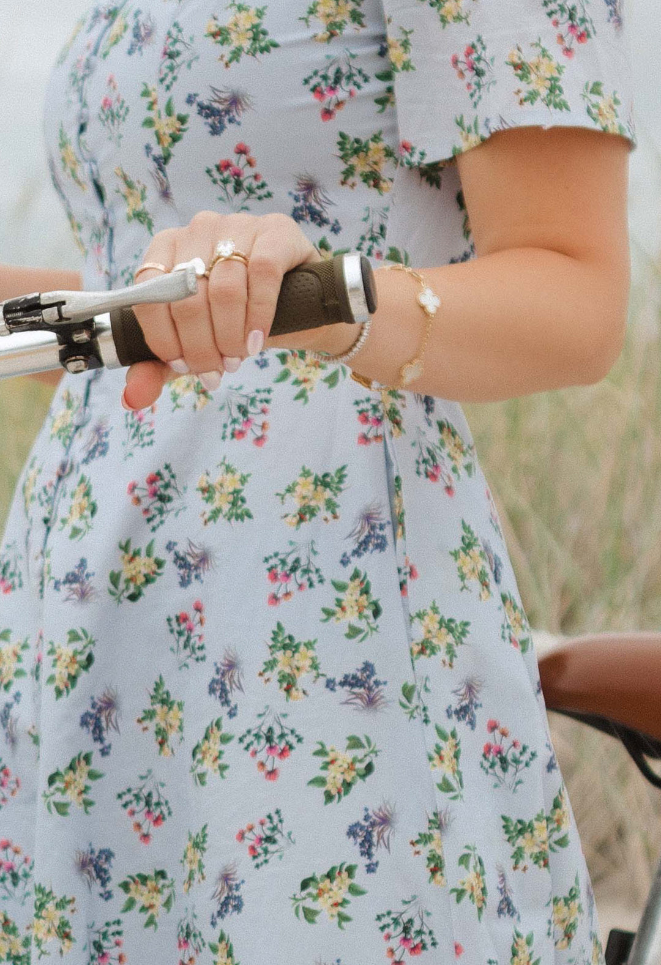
Please tell me how long the handlebar grip at (291, 307) is. Tell me briefly.
=> Estimated 0.123 meters.
0.01 meters: is the handlebar grip at (291, 307) wider than that?
=> Yes
What's the depth of the handlebar grip at (291, 307) in this frame? Tell me briefly.
=> 0.743 meters or so.
